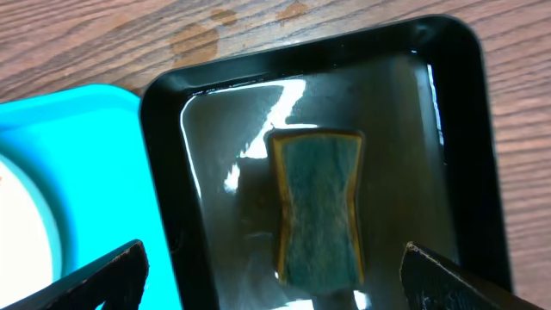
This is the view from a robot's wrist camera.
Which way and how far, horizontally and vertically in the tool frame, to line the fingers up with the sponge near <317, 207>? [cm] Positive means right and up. +2.6, -2.7
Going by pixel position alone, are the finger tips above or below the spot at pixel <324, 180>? below
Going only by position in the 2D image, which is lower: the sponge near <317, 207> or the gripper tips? the gripper tips
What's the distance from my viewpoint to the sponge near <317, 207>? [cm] 16.7
